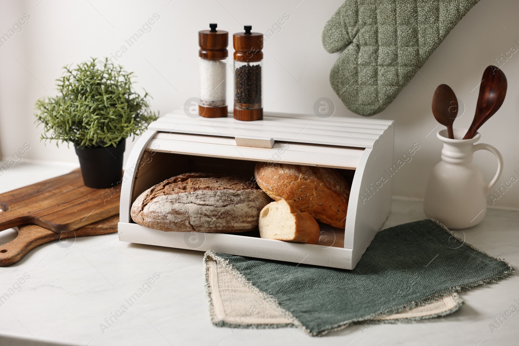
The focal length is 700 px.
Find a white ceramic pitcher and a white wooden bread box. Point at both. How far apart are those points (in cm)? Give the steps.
White ceramic pitcher: pixel (459, 182), depth ≈ 110.8 cm
White wooden bread box: pixel (241, 159), depth ≈ 103.6 cm
Difference in the image plane ≈ 34.5 cm
Depth difference = 110.8 - 103.6 = 7.2 cm
Total distance = √(difference in the image plane² + depth difference²) = √(34.5² + 7.2²) = 35.2 cm
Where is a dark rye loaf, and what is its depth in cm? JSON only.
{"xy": [200, 204], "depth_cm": 103.9}
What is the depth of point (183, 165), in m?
1.25
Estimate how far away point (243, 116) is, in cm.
114.6
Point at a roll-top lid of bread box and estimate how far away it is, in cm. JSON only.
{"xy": [281, 129], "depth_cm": 109.5}
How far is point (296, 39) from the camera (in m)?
1.25
